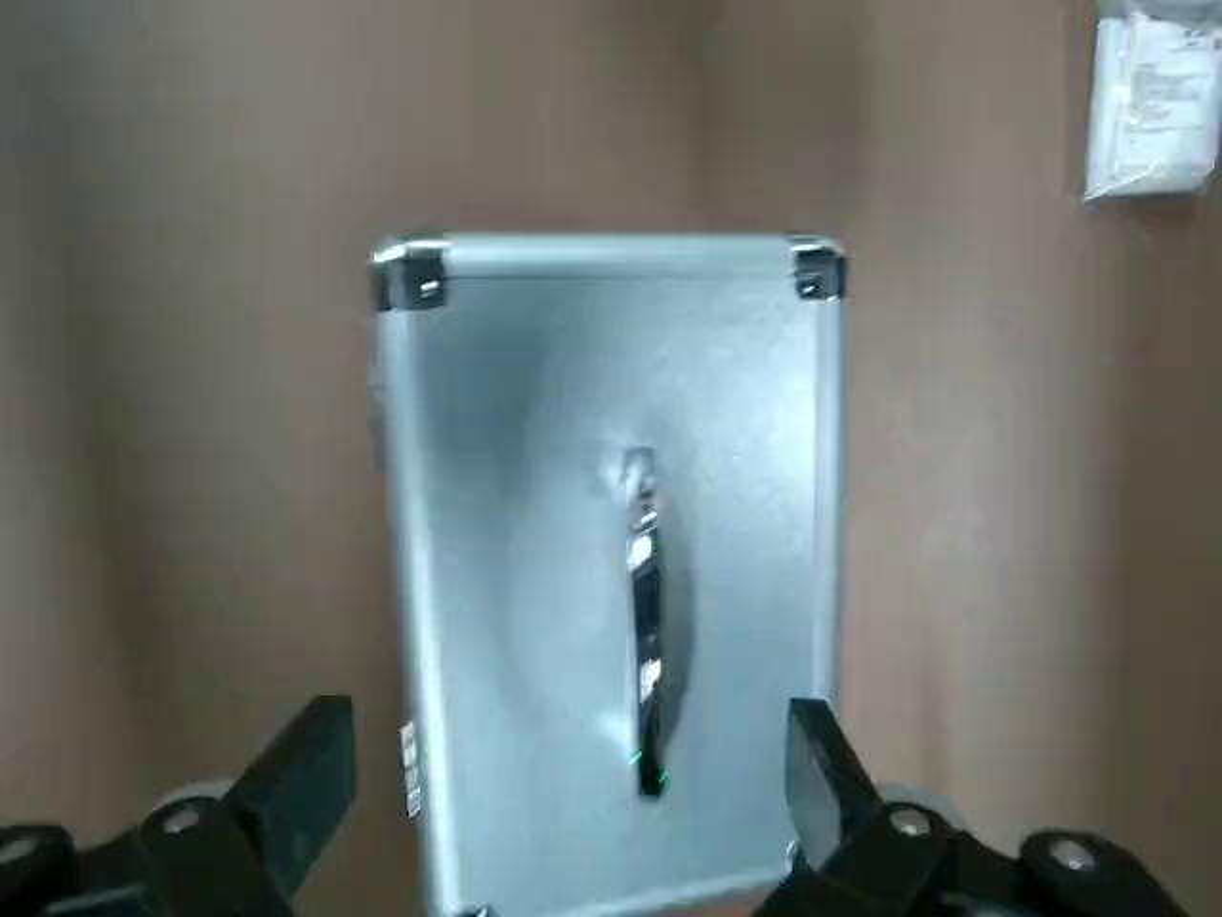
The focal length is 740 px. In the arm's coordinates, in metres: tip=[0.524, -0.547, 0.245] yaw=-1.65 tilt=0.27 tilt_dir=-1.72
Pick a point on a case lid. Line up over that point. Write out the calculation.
Case lid: at (535, 574)
Where the gripper would land: (521, 587)
Error right in the image ≈ 0.005 m
Error up in the image ≈ 0.004 m
Image right, in the arm's axes = (cos(yaw), sin(yaw)) = (cos(-1.65), sin(-1.65)) = (-0.079, -0.997)
Image up, in the arm's axes = (-sin(yaw), cos(yaw)) = (0.997, -0.079)
Move = error right × image right + error up × image up = 0.005 × (-0.079, -0.997) + 0.004 × (0.997, -0.079) = (0.004, -0.005) m
Goal = tip + move = (0.524, -0.547) + (0.004, -0.005) = (0.528, -0.552) m
Distance to move = √(0.004² + (-0.005)²) = 0.006 m
Lined up before the move (within 0.02 m)? 0.006 < 0.02, so yes
